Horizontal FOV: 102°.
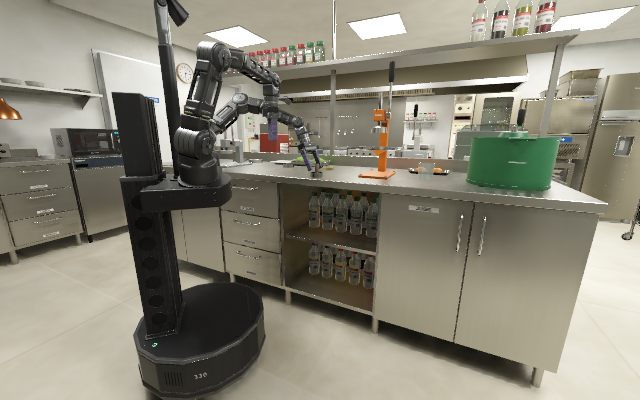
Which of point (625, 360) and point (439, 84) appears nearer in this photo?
point (625, 360)

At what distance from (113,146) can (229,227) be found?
214.6 cm

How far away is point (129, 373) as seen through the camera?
125.7 cm

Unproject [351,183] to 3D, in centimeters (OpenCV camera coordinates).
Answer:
(15.8, -8.3, 130.0)

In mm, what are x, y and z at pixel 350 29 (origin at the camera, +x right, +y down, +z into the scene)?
(401, -2239, 3405)

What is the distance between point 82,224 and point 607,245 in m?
5.578

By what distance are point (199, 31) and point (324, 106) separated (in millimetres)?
2933

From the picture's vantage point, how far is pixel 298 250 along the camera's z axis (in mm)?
1814

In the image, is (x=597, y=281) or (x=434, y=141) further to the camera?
(x=434, y=141)

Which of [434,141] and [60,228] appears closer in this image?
[60,228]

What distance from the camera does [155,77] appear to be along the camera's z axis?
12.185ft

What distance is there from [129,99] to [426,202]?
1.261 m

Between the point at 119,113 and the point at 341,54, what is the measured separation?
4.266m

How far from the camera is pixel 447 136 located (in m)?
4.929

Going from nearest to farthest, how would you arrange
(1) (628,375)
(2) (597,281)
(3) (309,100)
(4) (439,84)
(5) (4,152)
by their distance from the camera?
1. (1) (628,375)
2. (2) (597,281)
3. (5) (4,152)
4. (4) (439,84)
5. (3) (309,100)

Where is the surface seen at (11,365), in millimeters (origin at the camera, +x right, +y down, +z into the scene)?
(-1544, 828, 1297)

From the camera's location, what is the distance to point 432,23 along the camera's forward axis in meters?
3.211

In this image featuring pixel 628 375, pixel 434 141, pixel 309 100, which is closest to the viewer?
pixel 628 375

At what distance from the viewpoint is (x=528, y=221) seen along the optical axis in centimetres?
103.2

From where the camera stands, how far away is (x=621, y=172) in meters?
3.396

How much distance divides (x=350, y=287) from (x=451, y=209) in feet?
2.795

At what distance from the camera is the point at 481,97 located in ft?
12.681

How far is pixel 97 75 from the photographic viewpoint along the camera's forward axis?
3.171 m
